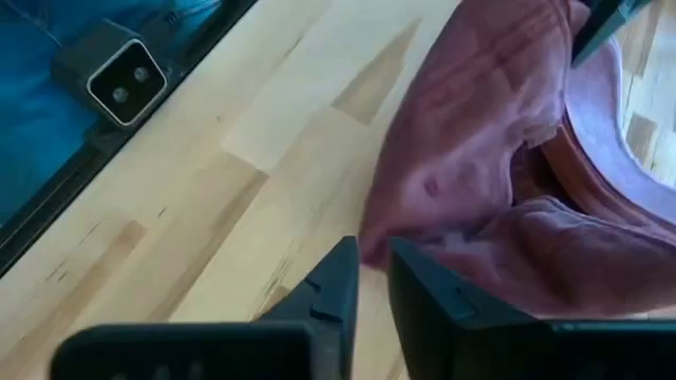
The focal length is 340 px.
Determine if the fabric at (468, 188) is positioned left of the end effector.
no
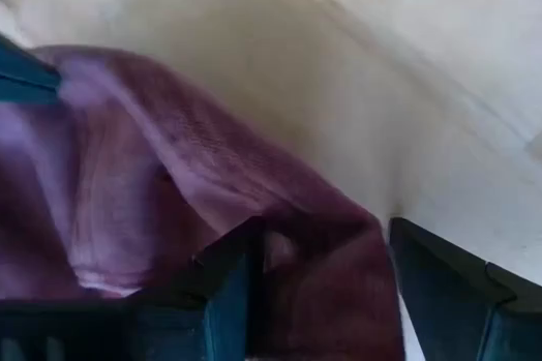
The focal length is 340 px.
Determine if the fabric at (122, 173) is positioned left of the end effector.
yes
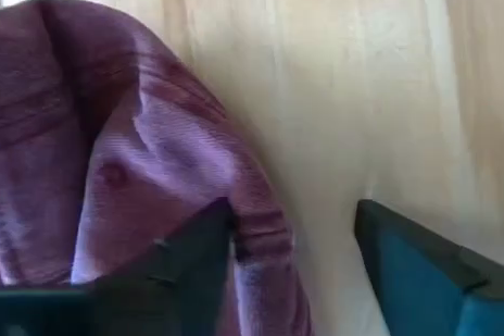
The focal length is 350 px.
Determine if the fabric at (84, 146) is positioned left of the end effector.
yes
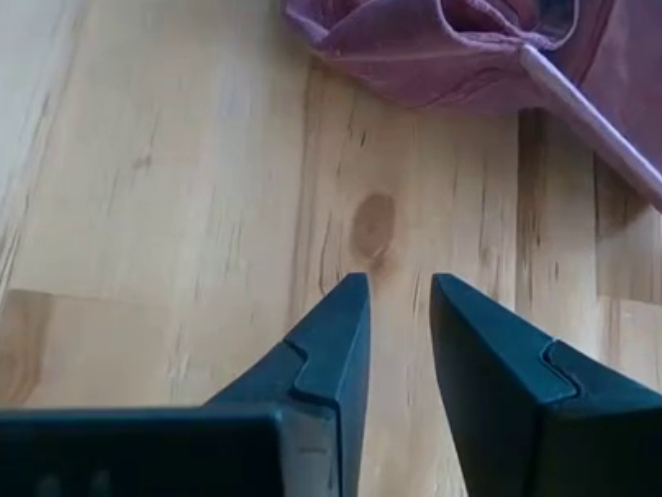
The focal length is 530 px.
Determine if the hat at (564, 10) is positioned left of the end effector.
no
